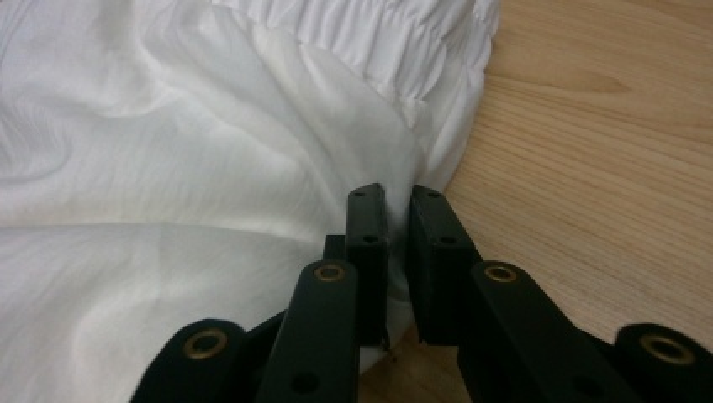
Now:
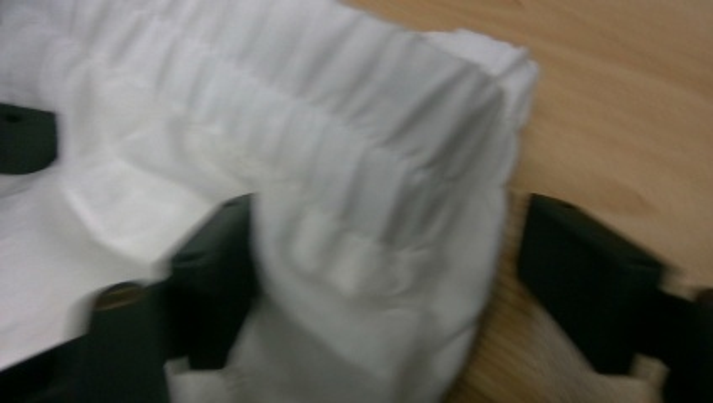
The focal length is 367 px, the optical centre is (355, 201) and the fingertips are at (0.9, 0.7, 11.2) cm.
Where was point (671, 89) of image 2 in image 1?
[637, 9]
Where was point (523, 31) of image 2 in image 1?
out of view
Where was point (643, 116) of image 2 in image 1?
[615, 28]
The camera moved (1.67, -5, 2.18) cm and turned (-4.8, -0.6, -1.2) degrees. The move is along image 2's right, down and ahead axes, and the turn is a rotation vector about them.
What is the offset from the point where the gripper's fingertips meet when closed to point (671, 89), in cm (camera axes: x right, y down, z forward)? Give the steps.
Match in image 1: (637, 9)
Lens distortion: small
With the camera's turn undone = (637, 9) rotated by (4.8, 0.6, 1.2) degrees = (662, -27)
Disparity in y = -27 - 89 = -116 px
Pixels from centre = -27 - 201 = -228 px
Depth = (focal length * move down - pixels from centre * move ahead) / disparity = (367 * (-5) - (-228) * 2.18) / (-116) = (-1835 - (-497.04)) / (-116) = -1337.96 / (-116) = 11.5 cm
Right of the camera = (x - centre x) * depth / focal length = (671 - 355) * 11.5 / 367 = 9.9 cm
Down from the camera = (y - centre y) * depth / focal length = (89 - 201) * 11.5 / 367 = -3.5 cm
Offset = (right, down, depth) - fingertips = (9.9, -3.5, 11.5) - (0.9, 0.7, 11.2) = (9.0, -4.2, 0.3) cm
Would closing now pinch that exact spot? no
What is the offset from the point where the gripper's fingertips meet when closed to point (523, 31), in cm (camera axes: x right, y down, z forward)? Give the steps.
Match in image 1: out of view, so can't triangulate
Depth ≈ 13.7 cm
Right of the camera = (x - centre x) * depth / focal length = (523 - 355) * 13.7 / 367 = 6.3 cm
Down from the camera = (y - centre y) * depth / focal length = (31 - 201) * 13.7 / 367 = -6.3 cm
Offset = (right, down, depth) - fingertips = (6.3, -6.3, 13.7) - (0.9, 0.7, 11.2) = (5.4, -7.0, 2.5) cm
Would closing now pinch that exact spot? no
